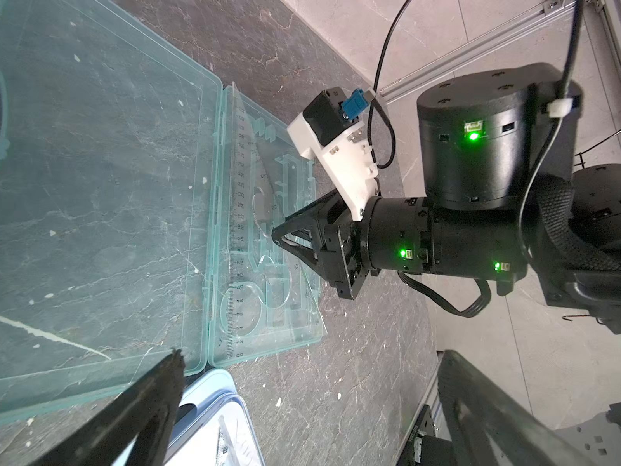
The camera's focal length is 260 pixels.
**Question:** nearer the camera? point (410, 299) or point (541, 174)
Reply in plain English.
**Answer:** It looks like point (541, 174) is nearer.

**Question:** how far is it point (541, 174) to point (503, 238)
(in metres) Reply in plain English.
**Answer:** Best guess: 0.039 metres.

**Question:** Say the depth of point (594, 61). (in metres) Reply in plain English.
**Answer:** Looks like 0.524 metres.

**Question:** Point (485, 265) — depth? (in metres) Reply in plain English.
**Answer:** Somewhere near 0.171 metres.

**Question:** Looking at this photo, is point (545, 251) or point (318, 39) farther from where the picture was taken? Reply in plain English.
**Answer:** Point (318, 39) lies farther out.

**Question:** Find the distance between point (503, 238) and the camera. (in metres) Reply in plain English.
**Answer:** Estimated at 0.159 metres.

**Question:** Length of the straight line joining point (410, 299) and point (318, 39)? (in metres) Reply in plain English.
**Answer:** My estimate is 0.550 metres.

